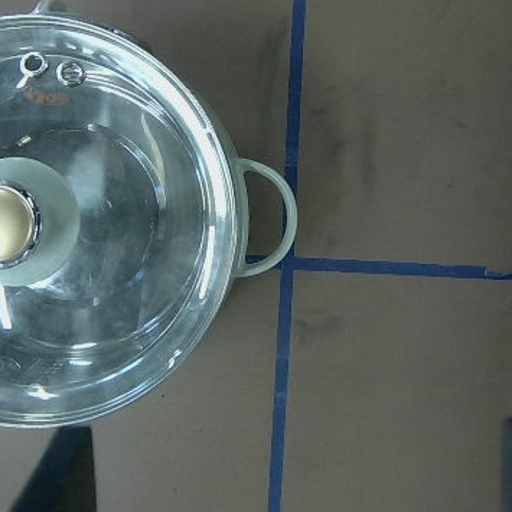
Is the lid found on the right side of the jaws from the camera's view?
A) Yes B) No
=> B
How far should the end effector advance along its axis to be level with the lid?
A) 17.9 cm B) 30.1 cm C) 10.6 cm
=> A
